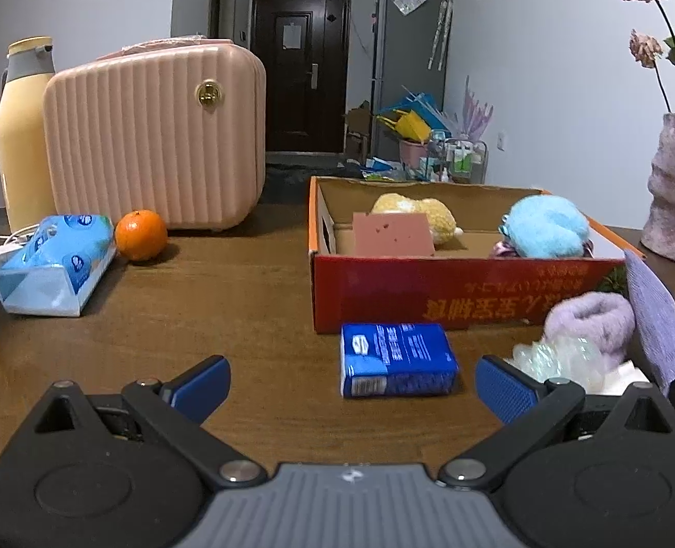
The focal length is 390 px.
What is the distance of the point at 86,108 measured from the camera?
1.224ft

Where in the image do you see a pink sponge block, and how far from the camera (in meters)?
(392, 234), 0.339 meters

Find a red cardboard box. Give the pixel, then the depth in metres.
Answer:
(438,291), 0.288 metres

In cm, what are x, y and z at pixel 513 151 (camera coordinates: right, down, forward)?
(80.3, -55.9, 157.5)

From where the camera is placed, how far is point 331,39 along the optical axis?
156.30 inches

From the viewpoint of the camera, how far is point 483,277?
284 mm

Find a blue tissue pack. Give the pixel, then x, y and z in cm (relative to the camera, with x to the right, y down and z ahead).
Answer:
[398,358], at (3.9, 5.4, 24.2)

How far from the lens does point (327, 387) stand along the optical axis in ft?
0.837

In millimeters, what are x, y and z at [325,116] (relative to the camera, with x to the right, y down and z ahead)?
(-154, -1916, 4444)

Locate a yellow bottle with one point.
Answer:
(20,146)

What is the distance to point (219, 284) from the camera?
0.368 meters

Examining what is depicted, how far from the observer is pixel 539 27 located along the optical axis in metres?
1.198

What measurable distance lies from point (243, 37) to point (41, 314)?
14.714ft

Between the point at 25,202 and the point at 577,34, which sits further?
the point at 577,34

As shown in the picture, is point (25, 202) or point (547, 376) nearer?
point (547, 376)

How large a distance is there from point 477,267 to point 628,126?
96.8 centimetres

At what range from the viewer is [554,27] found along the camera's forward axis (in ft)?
3.565

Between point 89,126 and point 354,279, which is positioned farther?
point 89,126

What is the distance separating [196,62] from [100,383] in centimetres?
33.8

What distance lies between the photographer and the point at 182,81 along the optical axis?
14.62 inches

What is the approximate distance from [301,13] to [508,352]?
187.00 inches

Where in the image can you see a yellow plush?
(412, 205)

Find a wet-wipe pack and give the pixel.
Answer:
[54,262]
